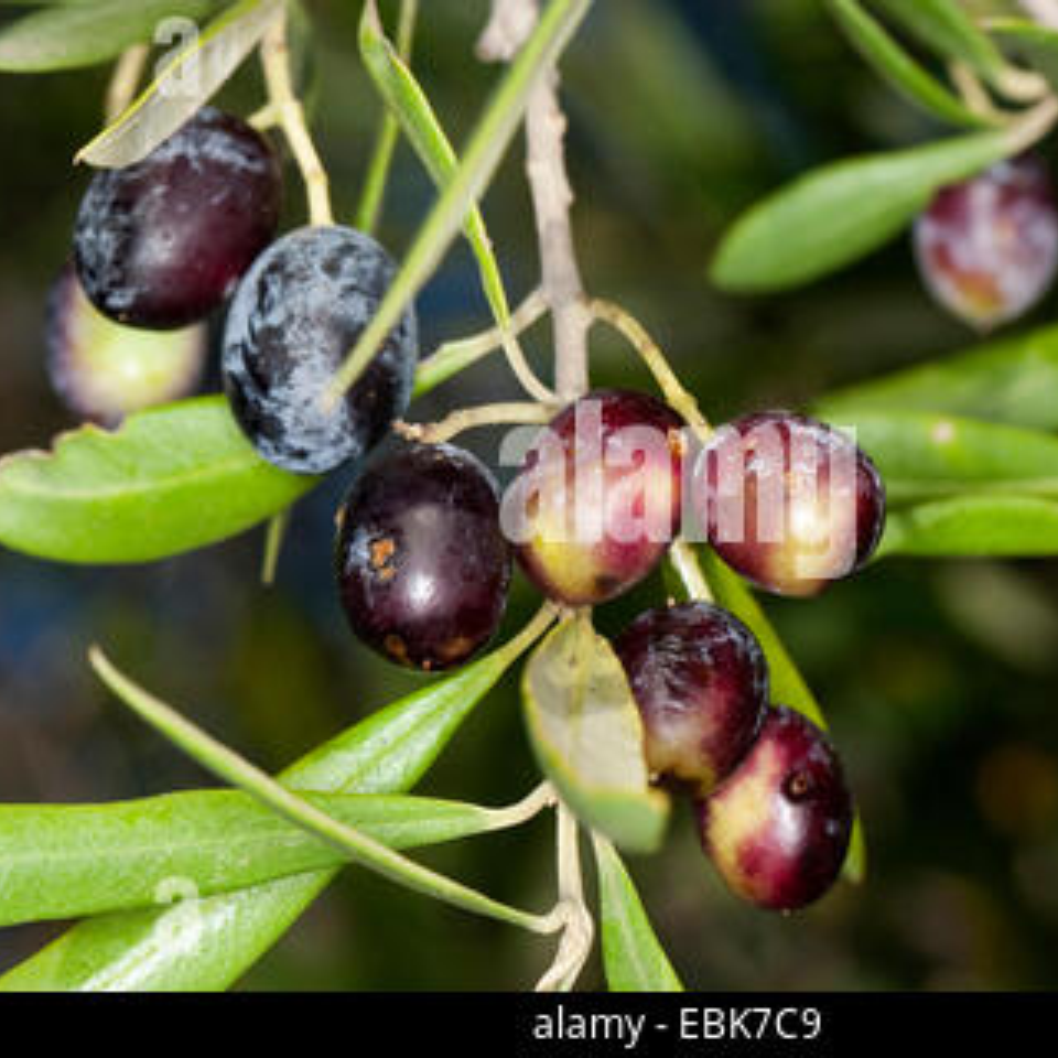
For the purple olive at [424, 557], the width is 0.6 inches.
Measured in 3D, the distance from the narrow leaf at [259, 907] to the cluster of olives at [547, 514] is 1.9 inches.
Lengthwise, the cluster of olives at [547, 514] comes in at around 3.3 inches.
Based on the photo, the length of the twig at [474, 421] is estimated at 0.5 inches.
